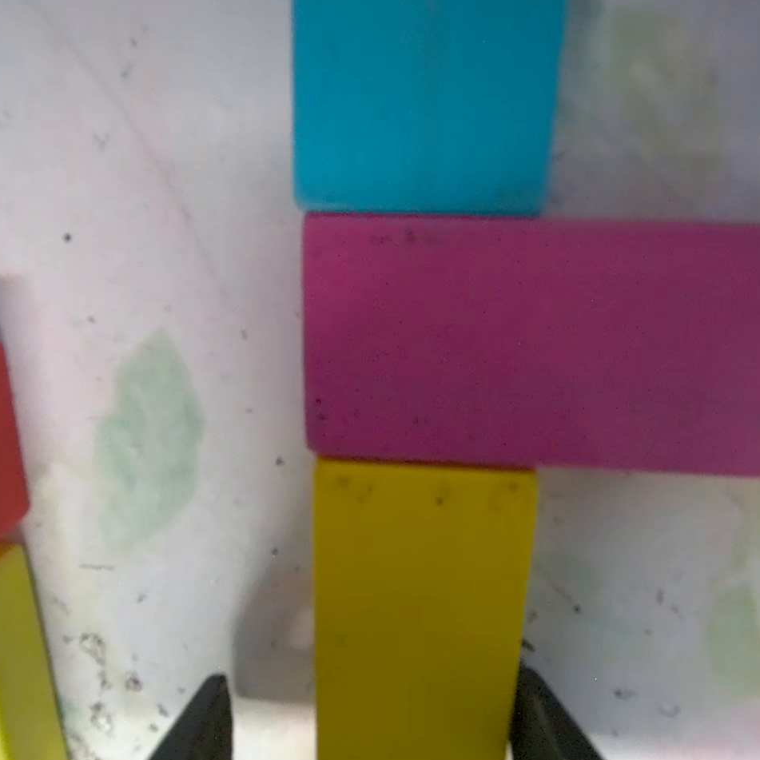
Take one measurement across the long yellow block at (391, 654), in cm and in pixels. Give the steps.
True span ≈ 2.9 cm
Edge pixels: (315, 653), (517, 658)
Span in pixels = √((517 − 315)² + (658 − 653)²) = 202 px
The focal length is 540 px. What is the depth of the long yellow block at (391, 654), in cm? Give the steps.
Depth = focal length × true span / span in pixels = 540 × 2.9 / 202 = 7.8 cm
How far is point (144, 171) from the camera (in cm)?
7.8
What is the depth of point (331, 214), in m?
0.064
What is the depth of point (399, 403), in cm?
6.8
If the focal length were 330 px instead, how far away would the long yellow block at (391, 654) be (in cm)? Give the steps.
Depth = focal length × true span / span in pixels = 330 × 2.9 / 202 = 4.7 cm
